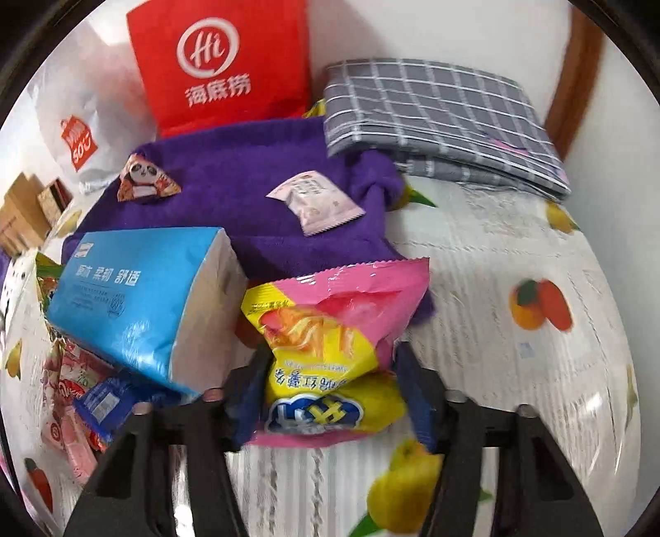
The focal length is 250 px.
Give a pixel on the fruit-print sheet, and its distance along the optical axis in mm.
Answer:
(515,268), 179 mm

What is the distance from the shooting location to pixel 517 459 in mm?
43

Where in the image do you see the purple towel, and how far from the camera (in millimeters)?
(247, 186), 232 millimeters

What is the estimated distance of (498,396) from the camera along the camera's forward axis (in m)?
0.124

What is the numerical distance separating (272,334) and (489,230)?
0.686 feet

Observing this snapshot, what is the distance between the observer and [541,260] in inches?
7.29

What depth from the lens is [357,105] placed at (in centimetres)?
22.6

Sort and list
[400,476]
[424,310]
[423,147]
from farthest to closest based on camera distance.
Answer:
[423,147]
[424,310]
[400,476]

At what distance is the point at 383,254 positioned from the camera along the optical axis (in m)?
0.142

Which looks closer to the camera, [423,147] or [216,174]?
[423,147]

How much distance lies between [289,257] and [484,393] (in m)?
0.148

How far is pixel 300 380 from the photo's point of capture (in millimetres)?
89

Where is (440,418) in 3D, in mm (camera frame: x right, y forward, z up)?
(33, 66, -43)

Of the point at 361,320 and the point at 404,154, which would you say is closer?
the point at 361,320

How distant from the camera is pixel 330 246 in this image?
0.471 ft

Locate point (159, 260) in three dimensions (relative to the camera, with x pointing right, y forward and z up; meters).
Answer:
(-0.094, 0.111, 0.011)

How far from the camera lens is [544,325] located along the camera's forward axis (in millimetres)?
149

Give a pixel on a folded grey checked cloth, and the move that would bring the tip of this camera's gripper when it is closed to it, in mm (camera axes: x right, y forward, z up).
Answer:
(441, 119), offset (121, 103, 222)

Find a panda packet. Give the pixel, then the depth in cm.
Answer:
[144,181], 20.2 cm

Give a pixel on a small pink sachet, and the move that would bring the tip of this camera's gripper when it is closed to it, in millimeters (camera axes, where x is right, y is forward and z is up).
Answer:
(317,202), offset (-15, 62, 98)

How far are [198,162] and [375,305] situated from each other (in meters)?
0.298

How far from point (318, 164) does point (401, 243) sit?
0.126 meters
